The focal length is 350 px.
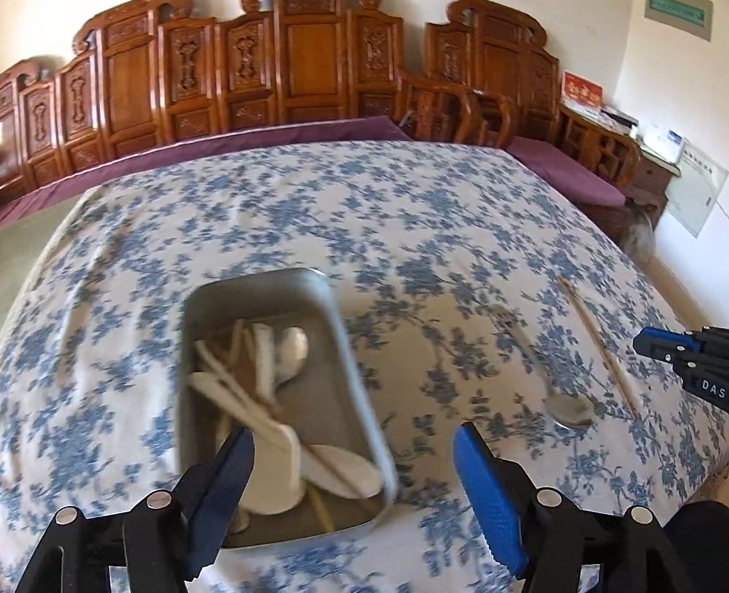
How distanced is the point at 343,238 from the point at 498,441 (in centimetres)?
28.9

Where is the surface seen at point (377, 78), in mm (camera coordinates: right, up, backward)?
(55, 864, -1180)

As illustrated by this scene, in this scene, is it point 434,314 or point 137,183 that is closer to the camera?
point 434,314

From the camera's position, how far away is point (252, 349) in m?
0.288

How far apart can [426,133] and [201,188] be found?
79.2cm

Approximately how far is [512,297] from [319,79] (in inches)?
46.40

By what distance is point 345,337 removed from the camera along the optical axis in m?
0.245

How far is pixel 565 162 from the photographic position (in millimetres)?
1170

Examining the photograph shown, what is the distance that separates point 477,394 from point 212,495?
0.248 metres

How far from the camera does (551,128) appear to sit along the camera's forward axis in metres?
1.388

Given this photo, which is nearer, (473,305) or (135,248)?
(473,305)

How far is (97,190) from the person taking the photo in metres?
0.546

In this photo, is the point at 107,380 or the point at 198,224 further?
the point at 198,224

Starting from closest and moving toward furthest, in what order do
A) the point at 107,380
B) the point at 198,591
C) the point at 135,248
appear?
the point at 198,591
the point at 107,380
the point at 135,248

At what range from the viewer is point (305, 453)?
0.211 metres

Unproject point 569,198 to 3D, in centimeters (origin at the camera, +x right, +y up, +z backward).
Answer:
(67.4, 34.4, -97.6)

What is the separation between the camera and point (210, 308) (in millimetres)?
282

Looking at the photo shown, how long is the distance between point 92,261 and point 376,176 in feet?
1.532

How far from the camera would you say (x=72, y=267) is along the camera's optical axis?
1.218 ft

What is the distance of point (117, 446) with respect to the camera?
8.27 inches

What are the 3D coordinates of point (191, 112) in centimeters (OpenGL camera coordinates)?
(-63.5, 71.9, -106.6)

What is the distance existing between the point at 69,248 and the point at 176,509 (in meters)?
0.564

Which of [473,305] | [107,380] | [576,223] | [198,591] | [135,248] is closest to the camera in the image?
[198,591]
